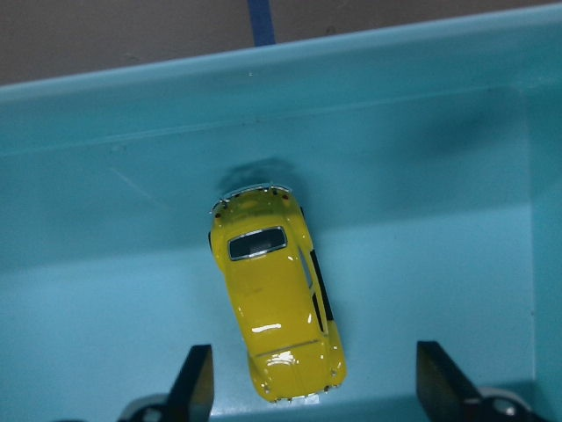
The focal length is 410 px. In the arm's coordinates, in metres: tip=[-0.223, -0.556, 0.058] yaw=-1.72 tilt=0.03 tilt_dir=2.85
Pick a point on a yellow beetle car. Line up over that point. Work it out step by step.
Yellow beetle car: pixel (273, 302)
Spot straight below the gripper: (310, 334)
Offset right in the picture ~ -0.017 m
Offset up in the picture ~ 0.016 m
Picture right, in the arm's axes = (cos(yaw), sin(yaw)) = (cos(-1.72), sin(-1.72)) = (-0.149, -0.989)
Picture up, in the arm's axes = (-sin(yaw), cos(yaw)) = (0.989, -0.149)
Move = offset right * picture right + offset up * picture up = -0.017 * (-0.149, -0.989) + 0.016 * (0.989, -0.149) = (0.018, 0.014) m
New position = tip + move = (-0.223, -0.556) + (0.018, 0.014) = (-0.205, -0.542) m
Length of the move = sqrt(0.018**2 + 0.014**2) = 0.023 m
Lined up before the move (within 0.02 m)? 0.023 >= 0.02, so no
